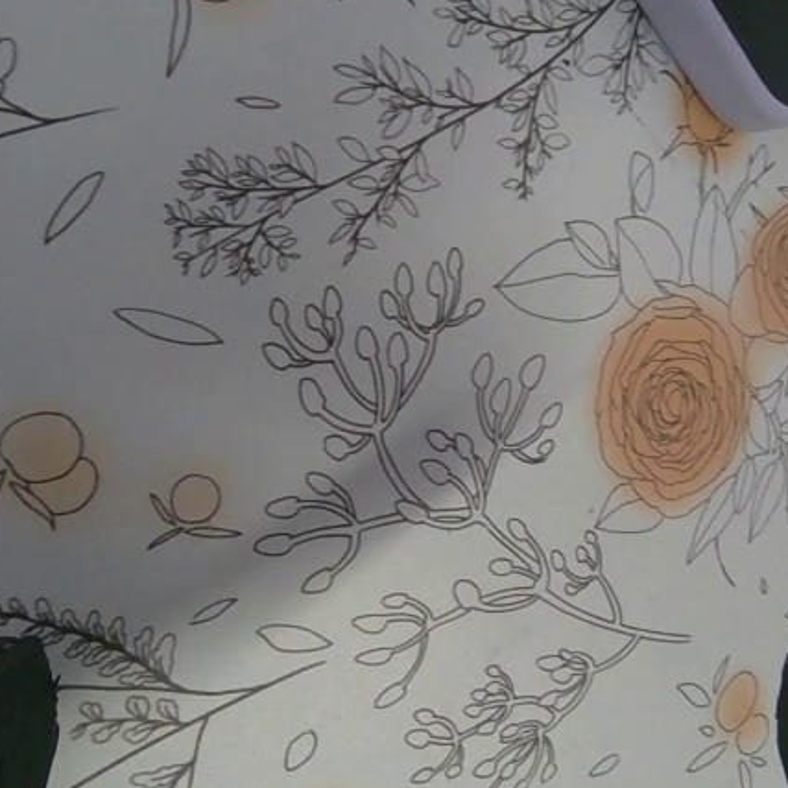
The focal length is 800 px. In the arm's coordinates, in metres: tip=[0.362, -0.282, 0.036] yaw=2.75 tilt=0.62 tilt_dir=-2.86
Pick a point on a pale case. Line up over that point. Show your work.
Pale case: at (777, 23)
Going straight down, the gripper lands at: (334, 616)
Offset right in the picture ≈ 0.078 m
Offset up in the picture ≈ 0.093 m
Picture right, in the arm's axes = (cos(yaw), sin(yaw)) = (cos(2.75), sin(2.75)) = (-0.924, 0.382)
Picture up, in the arm's axes = (-sin(yaw), cos(yaw)) = (-0.382, -0.924)
Move = offset right · picture right + offset up · picture up = 0.078 · (-0.924, 0.382) + 0.093 · (-0.382, -0.924) = (-0.108, -0.056) m
Goal = tip + move = (0.362, -0.282) + (-0.108, -0.056) = (0.254, -0.338) m
Length of the move = √((-0.108)² + (-0.056)²) = 0.122 m
Lined up before the move (within 0.02 m)? 0.122 ≥ 0.02, so no
